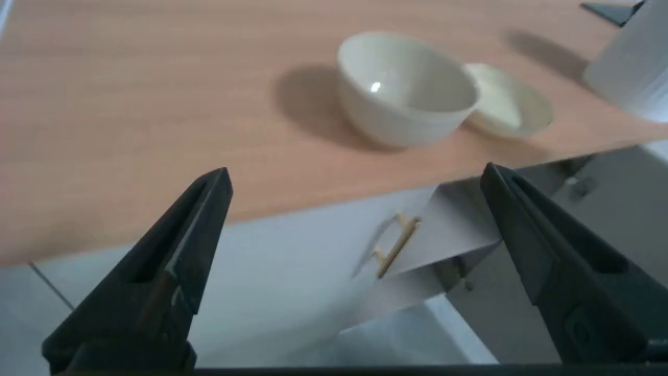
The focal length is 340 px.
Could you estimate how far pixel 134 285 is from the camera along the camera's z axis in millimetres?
74

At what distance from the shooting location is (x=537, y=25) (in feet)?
2.30

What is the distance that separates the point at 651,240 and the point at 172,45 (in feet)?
2.25

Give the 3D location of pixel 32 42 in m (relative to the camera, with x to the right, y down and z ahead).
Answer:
(-0.280, -0.140, 0.320)

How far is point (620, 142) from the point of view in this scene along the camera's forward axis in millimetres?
433

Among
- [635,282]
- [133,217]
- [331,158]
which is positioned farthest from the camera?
[331,158]

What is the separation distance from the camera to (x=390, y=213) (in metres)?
0.37

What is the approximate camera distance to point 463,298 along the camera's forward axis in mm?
854

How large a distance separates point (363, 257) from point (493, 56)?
0.38 meters

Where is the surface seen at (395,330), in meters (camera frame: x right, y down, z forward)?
(0.194, 0.420, 1.023)

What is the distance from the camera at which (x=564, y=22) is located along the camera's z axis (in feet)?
2.51

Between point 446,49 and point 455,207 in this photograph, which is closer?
point 446,49

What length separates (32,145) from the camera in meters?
0.24

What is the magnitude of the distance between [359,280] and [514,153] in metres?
0.29

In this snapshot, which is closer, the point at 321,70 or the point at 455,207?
the point at 321,70

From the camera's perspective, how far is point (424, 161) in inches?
12.67

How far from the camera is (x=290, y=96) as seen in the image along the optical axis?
348mm

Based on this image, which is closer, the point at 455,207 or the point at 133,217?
the point at 133,217

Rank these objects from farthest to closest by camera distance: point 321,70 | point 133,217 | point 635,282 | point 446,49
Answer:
point 446,49, point 321,70, point 133,217, point 635,282

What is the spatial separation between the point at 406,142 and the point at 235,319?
334 mm

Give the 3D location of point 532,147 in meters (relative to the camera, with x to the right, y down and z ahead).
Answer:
(0.227, -0.049, 0.378)

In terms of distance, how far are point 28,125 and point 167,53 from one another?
0.15 m

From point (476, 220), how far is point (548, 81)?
1.072 feet
